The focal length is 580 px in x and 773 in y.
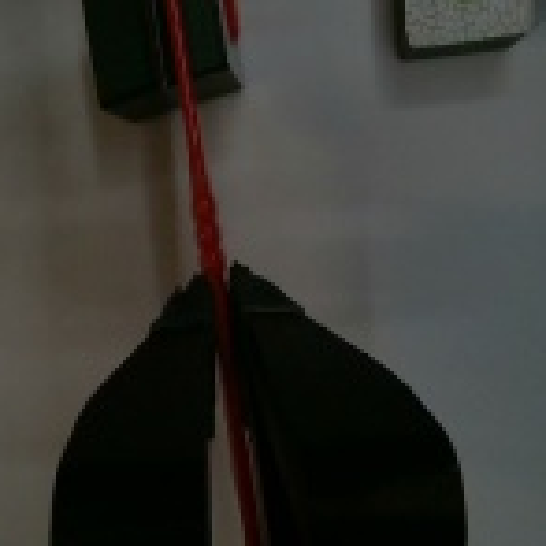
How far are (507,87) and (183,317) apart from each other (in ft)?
0.465

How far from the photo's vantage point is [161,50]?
0.164 m

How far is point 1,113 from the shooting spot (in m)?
0.215

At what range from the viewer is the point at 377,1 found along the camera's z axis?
203 millimetres

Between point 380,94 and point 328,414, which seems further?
point 380,94

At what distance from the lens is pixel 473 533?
0.697ft

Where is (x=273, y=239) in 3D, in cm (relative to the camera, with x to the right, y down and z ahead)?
(-0.1, -0.9, 21.1)

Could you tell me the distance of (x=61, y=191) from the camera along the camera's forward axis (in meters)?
0.215

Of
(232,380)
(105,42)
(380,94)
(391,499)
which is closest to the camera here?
(391,499)

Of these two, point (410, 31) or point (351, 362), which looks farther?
point (410, 31)

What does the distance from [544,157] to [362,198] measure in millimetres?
60

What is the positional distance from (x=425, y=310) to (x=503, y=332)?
26mm

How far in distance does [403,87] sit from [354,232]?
4.1cm

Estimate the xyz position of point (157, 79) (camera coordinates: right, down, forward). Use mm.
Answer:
(-33, -42, 164)

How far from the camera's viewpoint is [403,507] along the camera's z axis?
0.246 feet

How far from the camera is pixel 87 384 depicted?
0.720 feet

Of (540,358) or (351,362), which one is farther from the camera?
(540,358)

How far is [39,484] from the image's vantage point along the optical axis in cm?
22.4

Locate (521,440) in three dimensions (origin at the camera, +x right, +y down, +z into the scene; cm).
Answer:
(8.3, 4.2, 20.9)

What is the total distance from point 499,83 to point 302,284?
0.272 ft

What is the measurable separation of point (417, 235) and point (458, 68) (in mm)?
44

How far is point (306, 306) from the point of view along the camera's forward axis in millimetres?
211

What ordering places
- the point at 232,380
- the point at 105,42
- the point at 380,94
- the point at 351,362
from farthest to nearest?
the point at 380,94 > the point at 105,42 > the point at 232,380 > the point at 351,362
